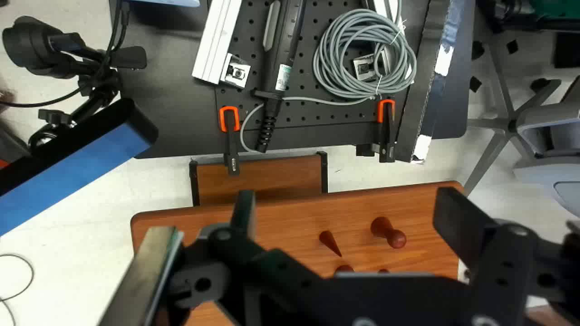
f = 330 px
3D dist the pegboard at x=326, y=116 to the table at x=290, y=230 (m): 0.208
dist the surface at x=566, y=83 to the surface at x=464, y=131 (m): 1.287
nearer of the table at x=290, y=230 and the surface at x=181, y=273: surface at x=181, y=273
measured distance the surface at x=35, y=248 to the surface at x=181, y=273 (m): 1.481
